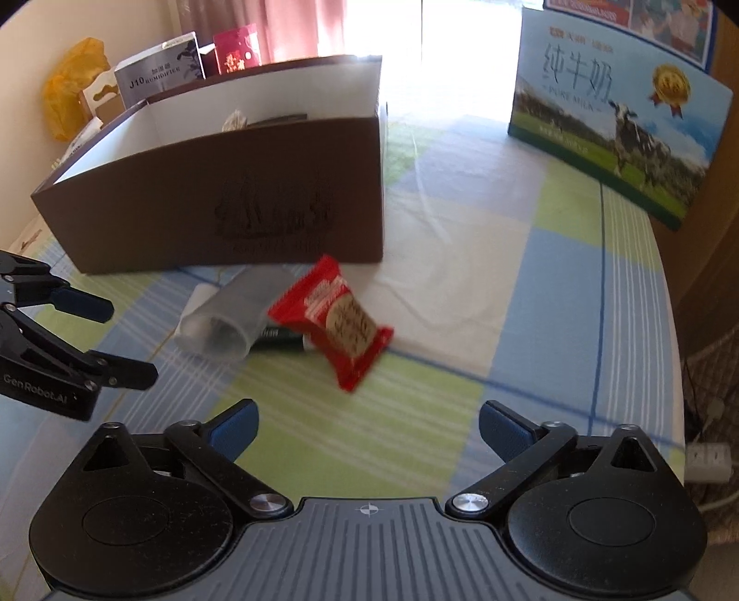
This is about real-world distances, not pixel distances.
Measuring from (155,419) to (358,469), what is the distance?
0.460 feet

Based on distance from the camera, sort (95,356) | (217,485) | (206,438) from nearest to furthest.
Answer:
(217,485) → (206,438) → (95,356)

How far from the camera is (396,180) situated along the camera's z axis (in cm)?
34.0

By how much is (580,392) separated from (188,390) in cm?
26.0

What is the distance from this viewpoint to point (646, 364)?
7.68 inches

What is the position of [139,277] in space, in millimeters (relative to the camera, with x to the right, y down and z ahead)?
(-225, -42, 283)

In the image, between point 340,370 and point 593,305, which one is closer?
point 340,370

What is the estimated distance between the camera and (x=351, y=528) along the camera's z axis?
0.051 meters

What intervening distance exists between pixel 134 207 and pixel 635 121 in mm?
509

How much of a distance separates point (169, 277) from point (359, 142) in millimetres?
211

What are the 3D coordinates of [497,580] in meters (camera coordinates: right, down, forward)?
(0.019, 0.038, 0.038)

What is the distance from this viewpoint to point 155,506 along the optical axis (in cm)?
4.8

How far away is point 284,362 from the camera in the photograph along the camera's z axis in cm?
21.9

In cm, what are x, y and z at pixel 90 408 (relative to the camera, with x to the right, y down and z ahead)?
(-13.2, 4.2, 12.0)

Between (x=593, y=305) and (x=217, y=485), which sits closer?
(x=217, y=485)

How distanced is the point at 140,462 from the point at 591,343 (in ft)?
0.855

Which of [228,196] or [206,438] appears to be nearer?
[206,438]

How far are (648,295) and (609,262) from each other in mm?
48

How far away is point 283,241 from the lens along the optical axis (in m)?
0.251

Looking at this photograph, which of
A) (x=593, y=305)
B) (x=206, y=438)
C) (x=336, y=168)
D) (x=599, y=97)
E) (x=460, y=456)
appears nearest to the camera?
(x=206, y=438)

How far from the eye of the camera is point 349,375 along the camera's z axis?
0.677 feet

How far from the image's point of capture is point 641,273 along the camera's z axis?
249 mm

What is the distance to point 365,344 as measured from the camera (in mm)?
205
